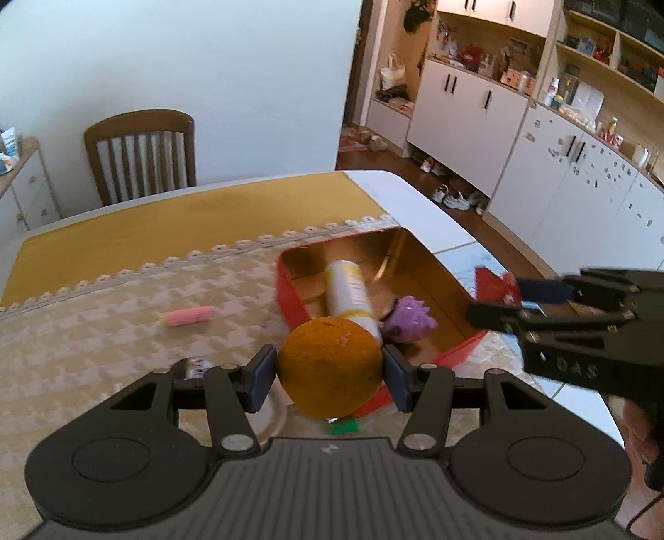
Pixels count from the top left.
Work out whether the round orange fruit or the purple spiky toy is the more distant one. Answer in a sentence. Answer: Out of the round orange fruit and the purple spiky toy, the one further from the camera is the purple spiky toy.
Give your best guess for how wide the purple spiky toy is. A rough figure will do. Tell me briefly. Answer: The purple spiky toy is approximately 55 mm in width.
